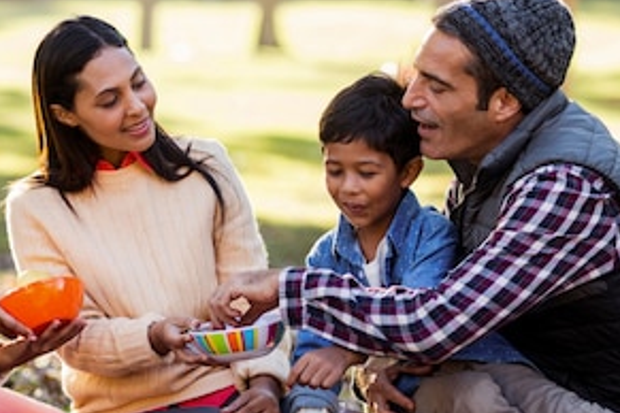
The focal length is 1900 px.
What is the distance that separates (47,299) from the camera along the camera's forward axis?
248 inches

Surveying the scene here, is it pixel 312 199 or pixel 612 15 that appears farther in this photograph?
pixel 612 15

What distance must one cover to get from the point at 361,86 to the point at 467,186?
22.0 inches

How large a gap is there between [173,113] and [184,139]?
23.0 metres

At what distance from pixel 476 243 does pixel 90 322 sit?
54.7 inches

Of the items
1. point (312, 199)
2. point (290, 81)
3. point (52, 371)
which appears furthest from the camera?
point (290, 81)

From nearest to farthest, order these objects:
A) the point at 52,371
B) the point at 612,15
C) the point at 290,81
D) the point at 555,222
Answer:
the point at 555,222
the point at 52,371
the point at 290,81
the point at 612,15

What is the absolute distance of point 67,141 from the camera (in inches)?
272

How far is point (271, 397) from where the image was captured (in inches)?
267

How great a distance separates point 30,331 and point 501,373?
63.7 inches

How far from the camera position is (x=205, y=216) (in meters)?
7.04

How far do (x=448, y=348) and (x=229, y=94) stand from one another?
28407 mm

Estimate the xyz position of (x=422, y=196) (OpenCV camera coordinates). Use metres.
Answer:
(1.24, -0.10, 20.80)

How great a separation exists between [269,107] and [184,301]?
2520cm

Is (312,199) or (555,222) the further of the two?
(312,199)

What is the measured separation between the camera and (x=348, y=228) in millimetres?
6927

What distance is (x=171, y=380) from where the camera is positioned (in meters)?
6.91

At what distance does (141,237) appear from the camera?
22.8ft

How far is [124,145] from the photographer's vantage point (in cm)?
680

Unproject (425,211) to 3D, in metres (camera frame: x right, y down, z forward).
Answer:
(0.41, 0.02, 6.77)

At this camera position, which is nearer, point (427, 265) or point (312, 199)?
point (427, 265)

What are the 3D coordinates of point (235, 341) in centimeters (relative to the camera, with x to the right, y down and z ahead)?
(-25, 46, 638)

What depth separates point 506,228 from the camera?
20.2 ft
